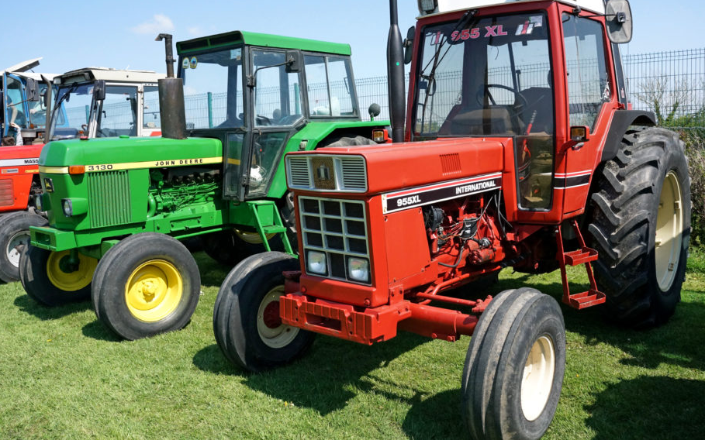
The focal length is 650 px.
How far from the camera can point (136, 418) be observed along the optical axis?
379 cm

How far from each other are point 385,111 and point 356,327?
27.9ft

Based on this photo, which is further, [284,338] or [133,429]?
[284,338]

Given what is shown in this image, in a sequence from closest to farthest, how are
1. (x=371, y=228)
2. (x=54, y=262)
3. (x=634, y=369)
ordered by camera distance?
(x=371, y=228)
(x=634, y=369)
(x=54, y=262)

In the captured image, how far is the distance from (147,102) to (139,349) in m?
3.62

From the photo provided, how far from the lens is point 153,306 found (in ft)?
17.8

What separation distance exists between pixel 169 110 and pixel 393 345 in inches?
131

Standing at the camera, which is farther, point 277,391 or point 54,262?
point 54,262

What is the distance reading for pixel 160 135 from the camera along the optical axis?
7.46 m

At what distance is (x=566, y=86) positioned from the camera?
407cm

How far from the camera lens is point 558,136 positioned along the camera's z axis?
4068 mm

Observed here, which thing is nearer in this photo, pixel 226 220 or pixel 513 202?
pixel 513 202

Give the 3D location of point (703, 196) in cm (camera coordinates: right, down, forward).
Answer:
(387, -26, 710)

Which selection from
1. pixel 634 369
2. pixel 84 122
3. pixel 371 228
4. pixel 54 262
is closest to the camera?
pixel 371 228

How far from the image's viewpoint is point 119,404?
3984 mm

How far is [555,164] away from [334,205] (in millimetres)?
1500

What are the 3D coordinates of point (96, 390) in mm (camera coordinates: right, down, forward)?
(-1645, 1099, 4196)

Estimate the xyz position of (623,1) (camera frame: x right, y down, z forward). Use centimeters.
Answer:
(175, -142, 415)

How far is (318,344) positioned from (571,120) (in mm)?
2376

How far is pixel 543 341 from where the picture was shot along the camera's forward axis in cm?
343

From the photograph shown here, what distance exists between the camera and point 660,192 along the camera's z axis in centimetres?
478

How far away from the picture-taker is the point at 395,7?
5949 mm

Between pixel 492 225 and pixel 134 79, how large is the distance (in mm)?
5147
